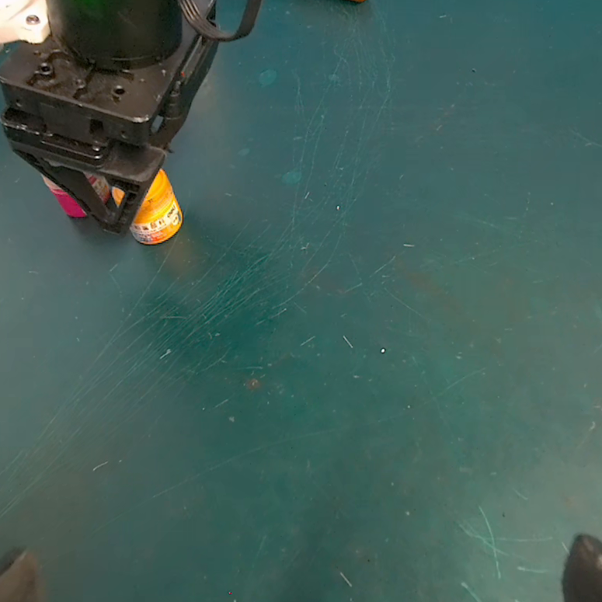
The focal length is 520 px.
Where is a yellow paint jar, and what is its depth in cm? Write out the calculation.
Position in the image: (159, 218)
Opposite edges: (147, 244), (172, 190)
Size in the image = √((172 − 147)² + (244 − 190)²) = 60 px
Actual size ≈ 3.4 cm
Distance from the camera = focal length × actual size / size in the image = 520 × 3.4 / 60 = 29.5 cm
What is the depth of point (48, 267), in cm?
31.5
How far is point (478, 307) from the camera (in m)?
0.260
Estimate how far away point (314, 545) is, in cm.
20.6
